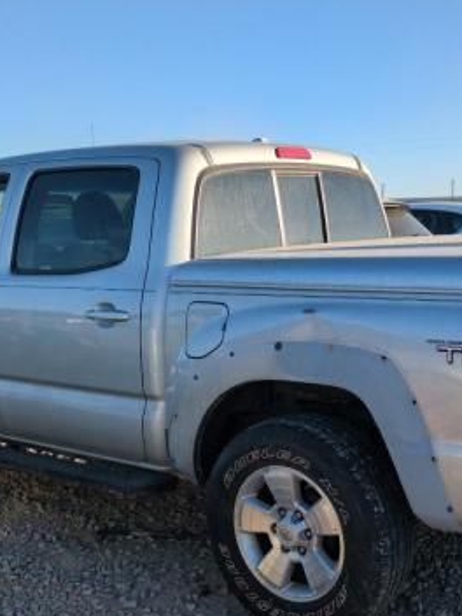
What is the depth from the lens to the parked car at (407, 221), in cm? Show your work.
Edge pixels: (383, 203), (431, 233)
True size across the view: about 43.1 cm
Apparent size = sqrt((431 - 383)^2 + (233 - 203)^2) = 57 px
Focal length: about 840 px
Depth = focal length * true size / apparent size = 840 * 43.1 / 57 = 635.2 cm
